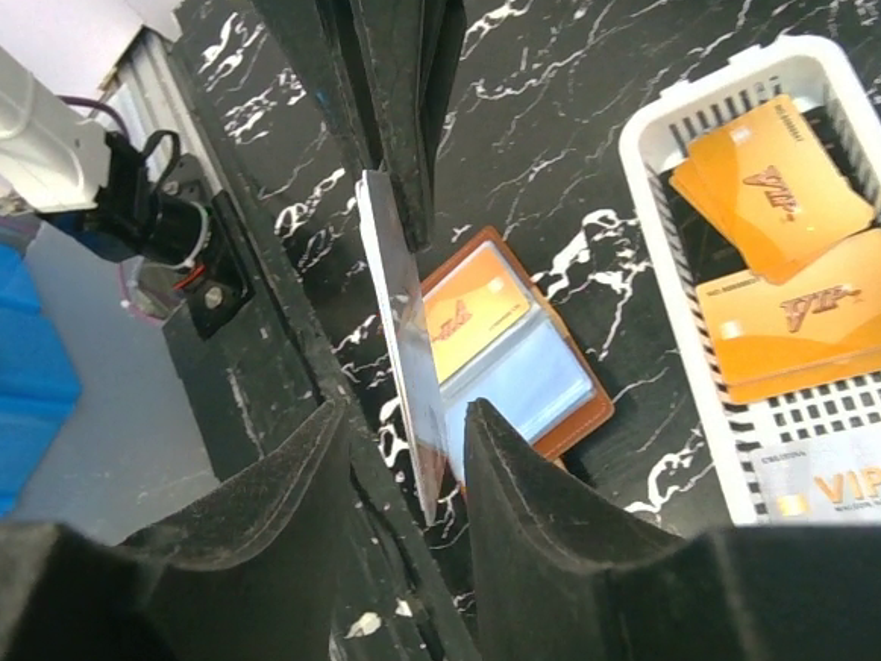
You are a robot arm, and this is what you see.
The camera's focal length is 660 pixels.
- Rebuilding this photo as paper cutout layers, should the gold card at (476,302) be placed behind the whitish VIP card at (874,475)?
= yes
- Which way does the whitish VIP card at (874,475) slide in the picture if it's pulled away from the gold card at (476,302), right or left?
= right
- Seen from the camera, would moving leftward make the gripper's sideways miss of the gold card at (476,302) worse?
= yes
